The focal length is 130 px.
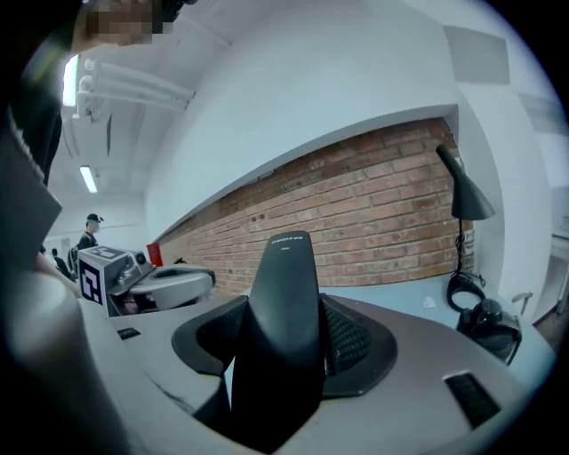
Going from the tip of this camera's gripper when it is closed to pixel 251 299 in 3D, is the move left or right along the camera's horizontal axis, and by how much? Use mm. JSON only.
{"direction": "left", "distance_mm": 19}

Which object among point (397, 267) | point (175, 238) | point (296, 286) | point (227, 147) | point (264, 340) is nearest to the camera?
point (264, 340)

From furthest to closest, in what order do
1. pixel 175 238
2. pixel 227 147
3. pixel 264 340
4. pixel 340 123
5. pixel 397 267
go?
pixel 175 238 > pixel 227 147 > pixel 397 267 > pixel 340 123 > pixel 264 340

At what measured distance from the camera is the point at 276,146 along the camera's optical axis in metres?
0.56

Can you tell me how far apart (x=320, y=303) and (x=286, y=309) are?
0.091ft

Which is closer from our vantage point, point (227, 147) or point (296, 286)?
point (296, 286)

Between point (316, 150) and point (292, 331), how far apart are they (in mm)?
710

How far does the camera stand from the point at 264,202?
80.2 centimetres

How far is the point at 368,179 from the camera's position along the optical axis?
51.1 centimetres

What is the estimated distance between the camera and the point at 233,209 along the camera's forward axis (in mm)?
954

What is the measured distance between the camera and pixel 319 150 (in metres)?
0.60

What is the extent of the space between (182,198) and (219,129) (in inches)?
30.82

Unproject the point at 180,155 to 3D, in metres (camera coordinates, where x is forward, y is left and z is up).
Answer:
(1.151, 1.133, 0.771)

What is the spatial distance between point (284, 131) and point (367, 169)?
400 millimetres

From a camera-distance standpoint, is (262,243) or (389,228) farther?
(262,243)

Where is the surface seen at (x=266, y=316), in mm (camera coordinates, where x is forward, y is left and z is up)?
(85, 13, -64)

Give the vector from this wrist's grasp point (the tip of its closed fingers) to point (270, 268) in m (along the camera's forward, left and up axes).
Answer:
(0.009, 0.005, 0.016)

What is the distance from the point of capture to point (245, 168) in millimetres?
666

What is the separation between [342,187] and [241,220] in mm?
681

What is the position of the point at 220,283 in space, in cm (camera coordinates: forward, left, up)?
(117.6, 61.9, -54.6)

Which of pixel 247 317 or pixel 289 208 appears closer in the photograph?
pixel 247 317

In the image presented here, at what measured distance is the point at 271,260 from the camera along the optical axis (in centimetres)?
12.1

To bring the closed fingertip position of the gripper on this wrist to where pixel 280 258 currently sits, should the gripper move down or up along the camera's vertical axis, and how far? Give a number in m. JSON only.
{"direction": "up", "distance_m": 0.024}

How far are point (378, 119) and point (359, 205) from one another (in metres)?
0.36

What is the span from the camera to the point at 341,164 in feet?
1.83

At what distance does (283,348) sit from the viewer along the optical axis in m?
0.07

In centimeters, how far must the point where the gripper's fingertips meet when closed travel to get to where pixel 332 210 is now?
57.1
